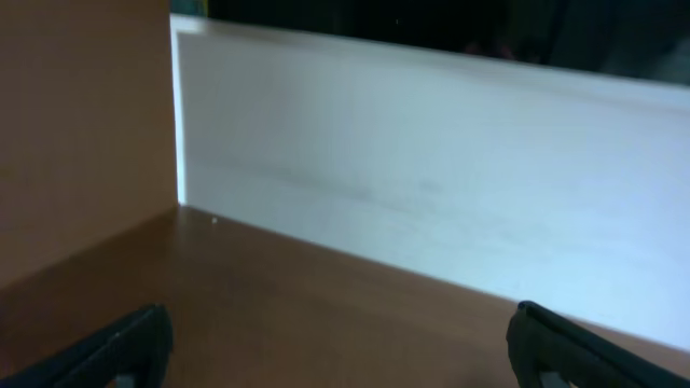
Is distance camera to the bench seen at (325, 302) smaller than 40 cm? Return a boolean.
false
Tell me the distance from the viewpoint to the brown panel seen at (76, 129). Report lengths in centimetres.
52.6 cm
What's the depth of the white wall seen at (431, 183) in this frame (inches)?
23.9 in
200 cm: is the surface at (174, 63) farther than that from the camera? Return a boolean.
false
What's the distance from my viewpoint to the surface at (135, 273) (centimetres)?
54.0 cm
